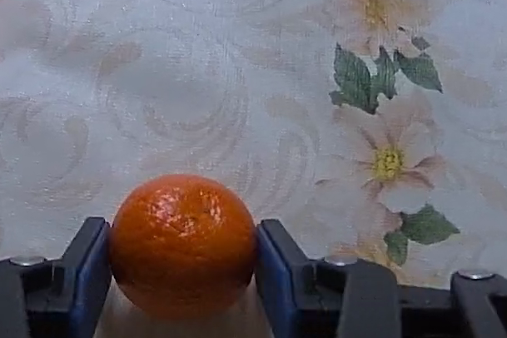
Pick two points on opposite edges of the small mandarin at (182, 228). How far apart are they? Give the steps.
Physical size ≈ 3.2 cm
Endpoints: (182, 174), (182, 319)
Size in pixels = 319 − 174 = 145 px
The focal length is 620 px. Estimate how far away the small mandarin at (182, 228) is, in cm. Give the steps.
Distance = focal length × physical size / size in pixels = 620 × 3.2 / 145 = 13.7 cm
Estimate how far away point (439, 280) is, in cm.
15.5
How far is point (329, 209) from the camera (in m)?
0.17
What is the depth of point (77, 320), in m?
0.10
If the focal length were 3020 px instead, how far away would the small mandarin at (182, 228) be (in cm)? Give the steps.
Distance = focal length × physical size / size in pixels = 3020 × 3.2 / 145 = 66.6 cm
